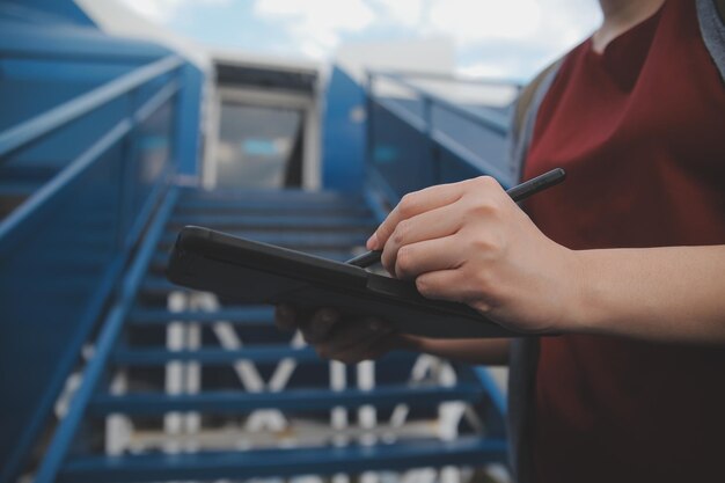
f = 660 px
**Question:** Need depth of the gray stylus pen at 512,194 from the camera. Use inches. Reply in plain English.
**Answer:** From where the picture was taken, the gray stylus pen at 512,194 is about 17.6 in away.

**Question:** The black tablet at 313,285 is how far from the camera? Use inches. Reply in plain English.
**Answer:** Along the camera's viewing axis, the black tablet at 313,285 is 17.9 in out.

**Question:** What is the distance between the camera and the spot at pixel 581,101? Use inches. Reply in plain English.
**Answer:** The z-distance from the camera to the spot at pixel 581,101 is 23.2 in.

